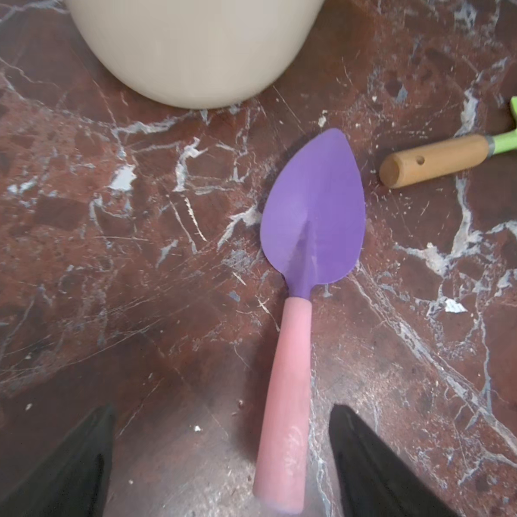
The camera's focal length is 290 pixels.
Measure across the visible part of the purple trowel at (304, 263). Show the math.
Actual size ~ 21.4 cm
Endpoints: (253, 490), (335, 129)
Size in the image = sqrt((335 - 253)**2 + (490 - 129)**2) = 370 px
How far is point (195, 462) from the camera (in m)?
0.170
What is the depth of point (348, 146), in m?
0.205
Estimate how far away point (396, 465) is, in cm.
6.8
